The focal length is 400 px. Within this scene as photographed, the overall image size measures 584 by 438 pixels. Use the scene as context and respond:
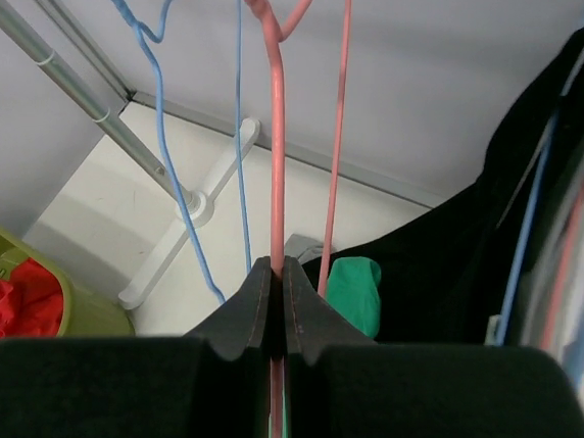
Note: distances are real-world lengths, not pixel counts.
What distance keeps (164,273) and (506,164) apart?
0.51m

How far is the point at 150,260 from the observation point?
0.62 metres

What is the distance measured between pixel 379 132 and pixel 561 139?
0.971 feet

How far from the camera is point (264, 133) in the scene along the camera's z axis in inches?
27.20

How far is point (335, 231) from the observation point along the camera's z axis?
1.927 ft

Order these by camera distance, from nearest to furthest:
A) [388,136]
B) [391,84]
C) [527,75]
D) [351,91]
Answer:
[527,75]
[391,84]
[351,91]
[388,136]

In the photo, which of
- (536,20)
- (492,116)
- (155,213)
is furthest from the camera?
(155,213)

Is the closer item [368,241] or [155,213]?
[368,241]

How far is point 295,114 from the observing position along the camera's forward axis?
59.8 cm

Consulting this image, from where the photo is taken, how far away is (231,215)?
2.105 feet

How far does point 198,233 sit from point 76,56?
1.450 ft

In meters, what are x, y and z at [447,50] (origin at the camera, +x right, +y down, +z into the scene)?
(0.143, -0.154, 0.367)

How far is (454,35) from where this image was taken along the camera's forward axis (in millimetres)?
350

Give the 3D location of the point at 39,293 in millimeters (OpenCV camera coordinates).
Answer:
(-379, 112, 581)

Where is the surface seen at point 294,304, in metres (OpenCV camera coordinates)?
(0.001, 0.021, 0.097)

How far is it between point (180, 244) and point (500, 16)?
19.95 inches

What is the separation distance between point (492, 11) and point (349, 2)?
118mm

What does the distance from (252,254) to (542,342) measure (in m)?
0.43

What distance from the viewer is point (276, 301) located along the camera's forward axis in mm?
113

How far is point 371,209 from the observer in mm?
588

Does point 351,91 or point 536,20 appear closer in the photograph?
point 536,20

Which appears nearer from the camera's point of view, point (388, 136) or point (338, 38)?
point (338, 38)

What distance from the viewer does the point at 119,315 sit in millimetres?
561
